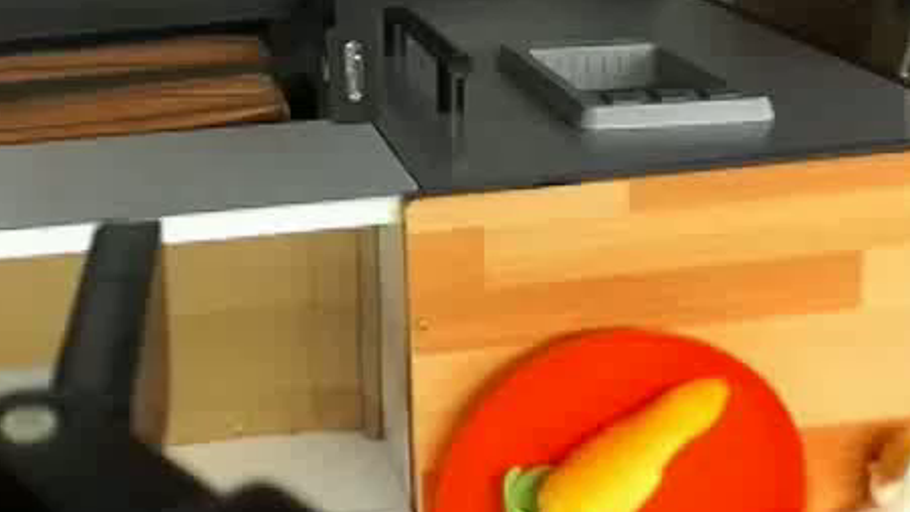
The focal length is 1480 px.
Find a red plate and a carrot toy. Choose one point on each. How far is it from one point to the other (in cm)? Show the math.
Red plate: at (727, 502), depth ≈ 74.9 cm
Carrot toy: at (636, 462), depth ≈ 72.6 cm
Difference in the image plane ≈ 5.7 cm
Depth difference = 74.9 - 72.6 = 2.3 cm
Total distance = √(difference in the image plane² + depth difference²) = √(5.7² + 2.3²) = 6.1 cm
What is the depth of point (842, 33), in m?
1.04
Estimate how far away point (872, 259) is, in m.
0.74
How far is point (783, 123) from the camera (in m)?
0.81
